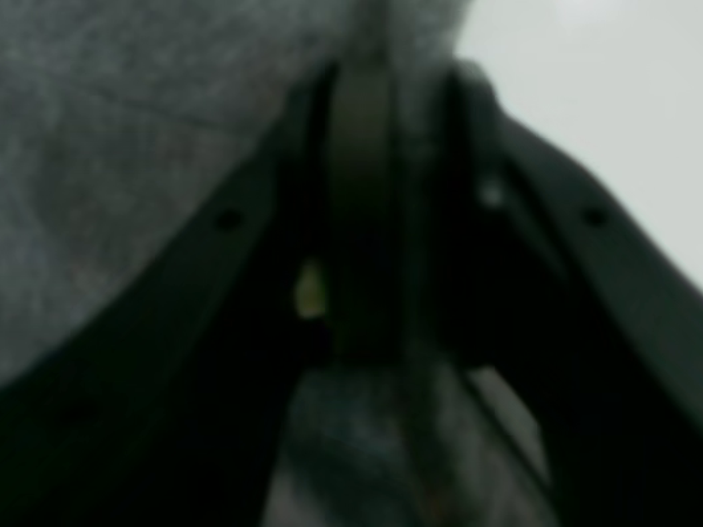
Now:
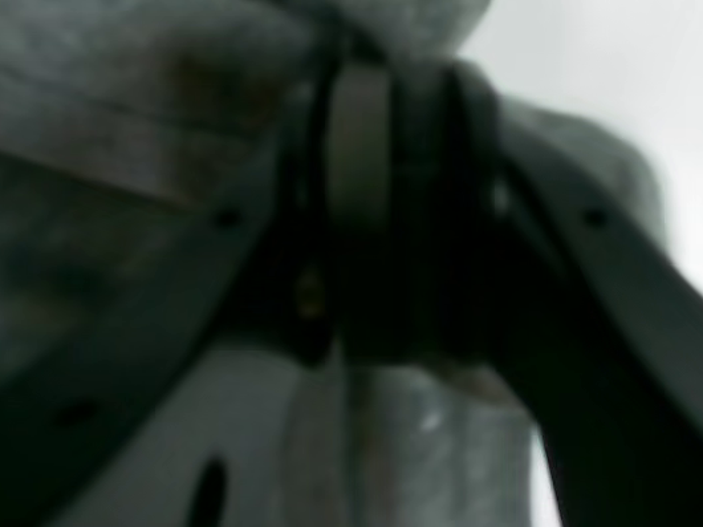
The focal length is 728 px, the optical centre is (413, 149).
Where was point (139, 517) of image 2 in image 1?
on the gripper
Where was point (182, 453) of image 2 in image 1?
on the gripper
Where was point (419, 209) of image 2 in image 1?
moved
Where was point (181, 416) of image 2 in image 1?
on the gripper
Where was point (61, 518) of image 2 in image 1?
on the gripper
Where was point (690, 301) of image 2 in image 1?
on the gripper
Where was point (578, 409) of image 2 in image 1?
on the gripper
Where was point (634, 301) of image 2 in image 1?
on the gripper
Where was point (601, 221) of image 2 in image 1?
on the gripper
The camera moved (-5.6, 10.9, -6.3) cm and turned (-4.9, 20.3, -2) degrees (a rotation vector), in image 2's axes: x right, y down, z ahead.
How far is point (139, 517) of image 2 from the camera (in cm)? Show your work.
Same point in image 1: it moves with the camera, so can't triangulate
Depth ≈ 5.8 cm
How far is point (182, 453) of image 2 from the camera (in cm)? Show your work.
Same point in image 1: it moves with the camera, so can't triangulate
Depth ≈ 6.4 cm
